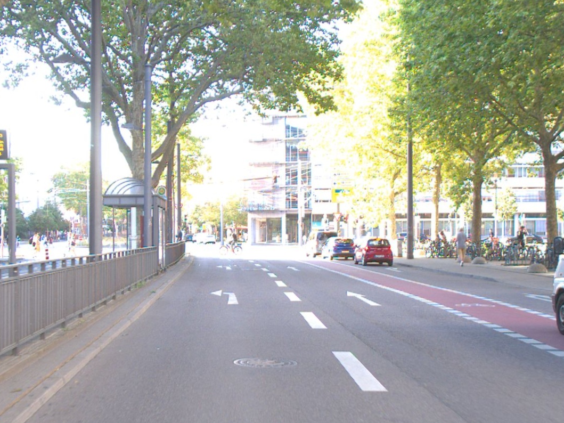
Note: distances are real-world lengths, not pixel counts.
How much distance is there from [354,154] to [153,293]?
1527 inches

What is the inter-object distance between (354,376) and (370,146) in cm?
5059

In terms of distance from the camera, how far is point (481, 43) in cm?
2866

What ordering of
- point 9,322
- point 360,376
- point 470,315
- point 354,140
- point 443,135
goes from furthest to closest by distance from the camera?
point 354,140 → point 443,135 → point 470,315 → point 360,376 → point 9,322

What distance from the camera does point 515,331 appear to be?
1471cm

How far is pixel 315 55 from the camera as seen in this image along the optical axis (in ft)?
138

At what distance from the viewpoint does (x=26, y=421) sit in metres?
6.74

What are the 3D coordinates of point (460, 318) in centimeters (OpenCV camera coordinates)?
(347, 199, 1682)

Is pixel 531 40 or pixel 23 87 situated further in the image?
pixel 23 87

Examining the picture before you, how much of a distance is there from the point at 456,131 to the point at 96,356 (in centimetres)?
3436

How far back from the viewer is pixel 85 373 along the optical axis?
30.5 feet

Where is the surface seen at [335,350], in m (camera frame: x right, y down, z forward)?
(0.73, 1.80, 11.65)

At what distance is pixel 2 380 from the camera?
8.03 m

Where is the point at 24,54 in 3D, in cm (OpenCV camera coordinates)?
(-1207, -705, 4011)

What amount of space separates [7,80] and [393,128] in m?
22.5

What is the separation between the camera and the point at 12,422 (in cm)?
655

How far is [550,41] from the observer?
100 ft

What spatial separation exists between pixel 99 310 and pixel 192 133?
43691mm

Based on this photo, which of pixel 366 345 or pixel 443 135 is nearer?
pixel 366 345

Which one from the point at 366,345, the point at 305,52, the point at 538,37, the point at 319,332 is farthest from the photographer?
the point at 305,52

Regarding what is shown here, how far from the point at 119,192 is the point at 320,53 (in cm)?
1428

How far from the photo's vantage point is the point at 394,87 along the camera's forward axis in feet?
169
